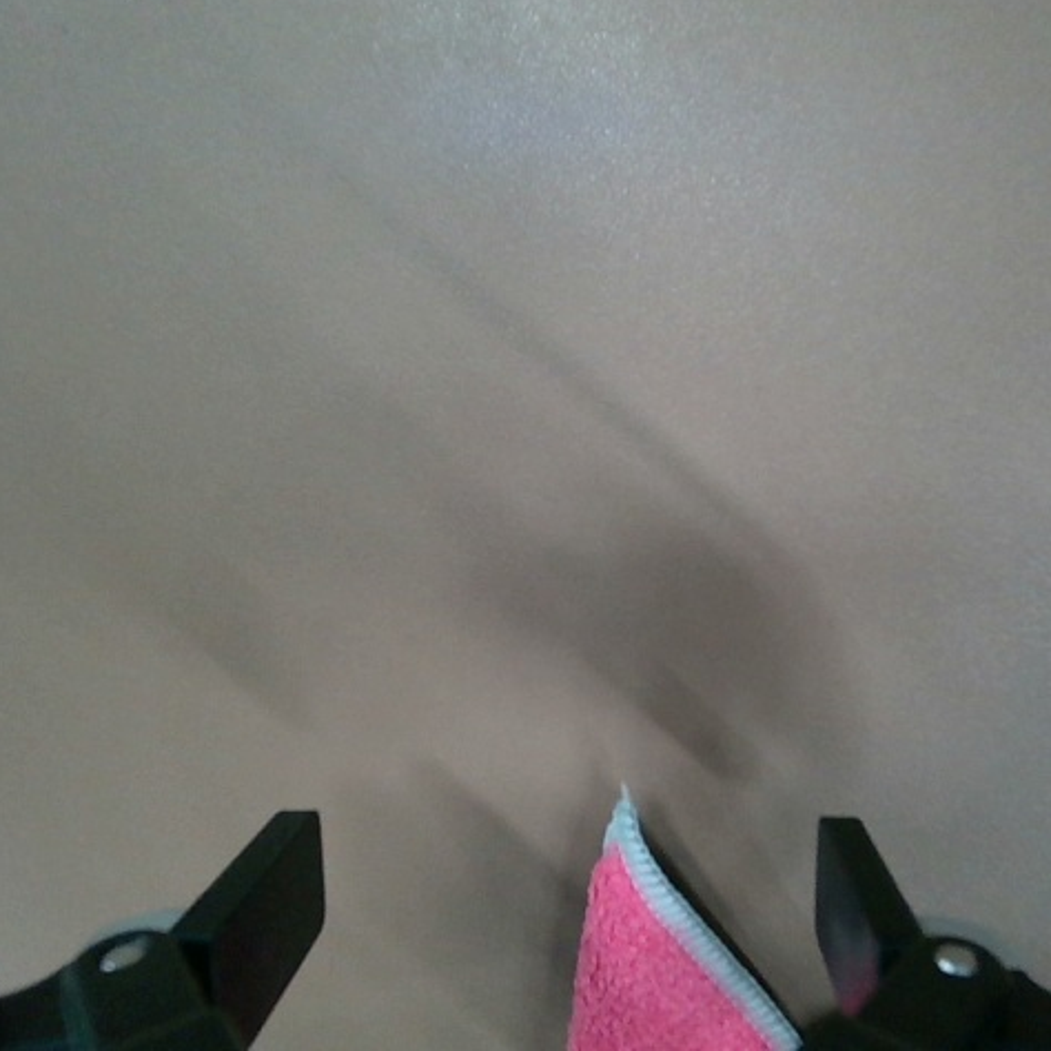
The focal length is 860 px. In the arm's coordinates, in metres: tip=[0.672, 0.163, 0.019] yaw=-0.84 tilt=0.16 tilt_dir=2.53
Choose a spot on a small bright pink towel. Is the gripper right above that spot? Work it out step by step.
Small bright pink towel: at (664, 965)
Spot straight below the gripper: (598, 786)
Error right in the picture ≈ 0.016 m
Error up in the picture ≈ -0.030 m
Picture right, in the arm's axes = (cos(yaw), sin(yaw)) = (cos(-0.84), sin(-0.84)) = (0.667, -0.745)
Picture up, in the arm's axes = (-sin(yaw), cos(yaw)) = (0.745, 0.667)
Move = error right · picture right + error up · picture up = 0.016 · (0.667, -0.745) + (-0.030) · (0.745, 0.667) = (-0.012, -0.032) m
Goal = tip + move = (0.672, 0.163) + (-0.012, -0.032) = (0.660, 0.131) m
Distance to move = √((-0.012)² + (-0.032)²) = 0.034 m
Lined up (within 0.02 m)? 0.034 ≥ 0.02, so no
